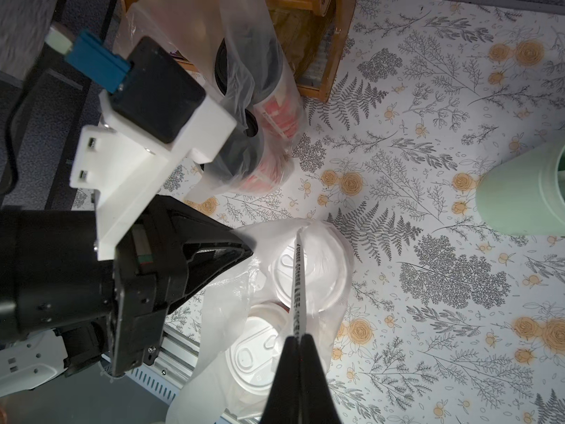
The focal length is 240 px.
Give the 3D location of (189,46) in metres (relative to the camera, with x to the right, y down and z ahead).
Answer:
(-0.101, -0.169, 0.267)

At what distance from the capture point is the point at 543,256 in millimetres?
330

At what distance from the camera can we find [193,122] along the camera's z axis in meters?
0.115

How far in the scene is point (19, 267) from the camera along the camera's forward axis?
4.44 inches

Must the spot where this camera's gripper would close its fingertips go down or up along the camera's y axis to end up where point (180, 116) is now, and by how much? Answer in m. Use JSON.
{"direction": "up", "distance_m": 0.092}

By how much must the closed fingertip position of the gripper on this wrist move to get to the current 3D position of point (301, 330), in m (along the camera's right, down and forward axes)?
(0.002, -0.006, 0.002)

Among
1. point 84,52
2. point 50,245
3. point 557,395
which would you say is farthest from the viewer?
point 557,395

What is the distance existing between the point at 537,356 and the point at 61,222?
1.836 feet

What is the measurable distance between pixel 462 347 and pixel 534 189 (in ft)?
0.819

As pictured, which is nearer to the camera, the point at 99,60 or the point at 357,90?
the point at 99,60

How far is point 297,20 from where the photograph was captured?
401mm

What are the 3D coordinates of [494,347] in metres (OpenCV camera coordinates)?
(0.323, 0.193, 0.341)

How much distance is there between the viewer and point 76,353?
417 millimetres

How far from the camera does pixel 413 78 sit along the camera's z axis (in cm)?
40.0

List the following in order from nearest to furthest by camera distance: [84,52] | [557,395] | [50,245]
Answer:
[84,52], [50,245], [557,395]

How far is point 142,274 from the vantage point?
12.5 cm

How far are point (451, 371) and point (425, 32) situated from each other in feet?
1.727

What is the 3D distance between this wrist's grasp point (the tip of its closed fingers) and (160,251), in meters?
0.091

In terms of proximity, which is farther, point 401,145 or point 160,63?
point 401,145

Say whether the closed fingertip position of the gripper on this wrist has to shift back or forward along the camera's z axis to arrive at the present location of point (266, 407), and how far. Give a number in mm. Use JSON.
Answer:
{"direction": "back", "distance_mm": 32}

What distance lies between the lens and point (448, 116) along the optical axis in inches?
14.97

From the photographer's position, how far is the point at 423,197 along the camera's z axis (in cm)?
38.3

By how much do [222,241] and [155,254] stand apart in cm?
5.1

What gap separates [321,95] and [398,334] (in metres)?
0.399

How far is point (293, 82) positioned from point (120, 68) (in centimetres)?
28.3

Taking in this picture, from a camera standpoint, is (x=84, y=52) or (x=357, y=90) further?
(x=357, y=90)

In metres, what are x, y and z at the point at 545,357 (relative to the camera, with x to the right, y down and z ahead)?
(0.384, 0.198, 0.322)
